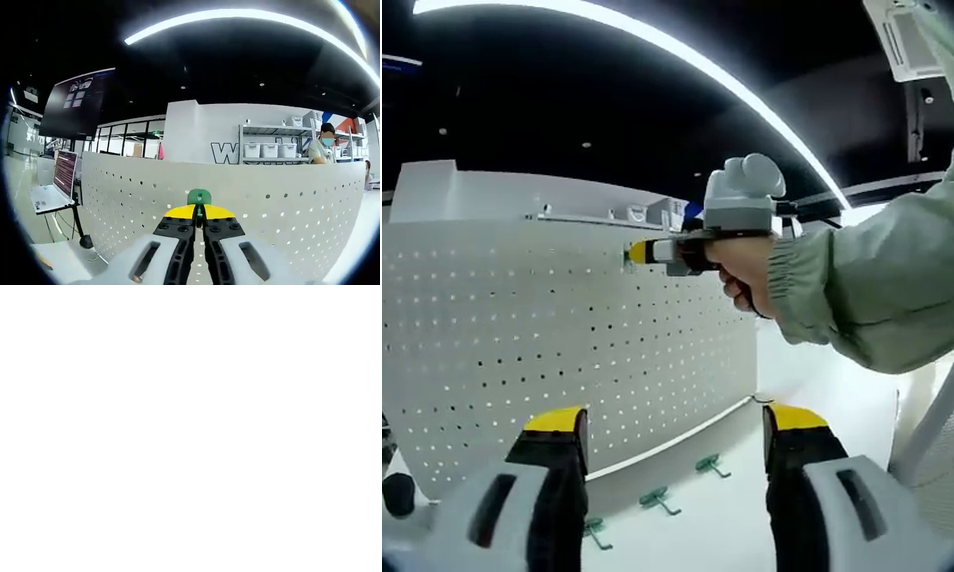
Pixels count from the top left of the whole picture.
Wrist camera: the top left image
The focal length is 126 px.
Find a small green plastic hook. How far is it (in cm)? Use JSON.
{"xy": [199, 195], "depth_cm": 12.5}
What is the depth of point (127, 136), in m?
4.102
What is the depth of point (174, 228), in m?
0.064
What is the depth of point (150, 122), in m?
3.856
